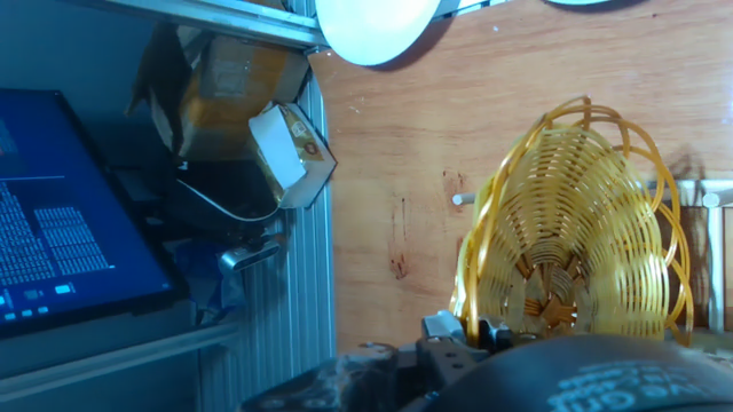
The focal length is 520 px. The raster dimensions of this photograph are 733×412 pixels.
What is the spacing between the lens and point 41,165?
70.2cm

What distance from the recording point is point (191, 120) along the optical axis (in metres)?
0.65

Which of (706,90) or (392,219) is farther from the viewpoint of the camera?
(392,219)

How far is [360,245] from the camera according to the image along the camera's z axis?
2.120 feet

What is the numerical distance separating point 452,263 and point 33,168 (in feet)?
1.86

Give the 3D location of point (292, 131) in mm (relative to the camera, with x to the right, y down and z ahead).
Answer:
(-103, -99, 656)

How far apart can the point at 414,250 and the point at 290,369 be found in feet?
1.03

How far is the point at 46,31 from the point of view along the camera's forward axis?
88.5cm

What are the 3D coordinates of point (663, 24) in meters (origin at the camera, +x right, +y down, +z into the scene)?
(0.221, -0.141, 0.398)

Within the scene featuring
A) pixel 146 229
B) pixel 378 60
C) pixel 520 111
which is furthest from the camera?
pixel 146 229

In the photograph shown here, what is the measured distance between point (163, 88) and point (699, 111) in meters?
0.59

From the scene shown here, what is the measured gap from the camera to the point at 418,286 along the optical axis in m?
0.58

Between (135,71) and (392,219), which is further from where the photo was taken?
(135,71)

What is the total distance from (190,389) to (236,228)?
49.0 cm

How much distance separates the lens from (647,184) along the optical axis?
0.41 meters

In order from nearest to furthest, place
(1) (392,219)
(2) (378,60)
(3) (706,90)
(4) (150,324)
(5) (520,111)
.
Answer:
(3) (706,90) → (5) (520,111) → (2) (378,60) → (1) (392,219) → (4) (150,324)

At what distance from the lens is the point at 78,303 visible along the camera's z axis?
534mm

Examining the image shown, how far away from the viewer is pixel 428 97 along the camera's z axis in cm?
55.6

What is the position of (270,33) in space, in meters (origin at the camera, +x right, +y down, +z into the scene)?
(-0.116, -0.197, 0.583)

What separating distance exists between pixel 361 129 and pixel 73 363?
1.603 ft

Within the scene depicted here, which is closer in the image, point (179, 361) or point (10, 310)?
point (10, 310)

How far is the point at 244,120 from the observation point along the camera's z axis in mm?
688

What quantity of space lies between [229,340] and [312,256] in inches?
10.49
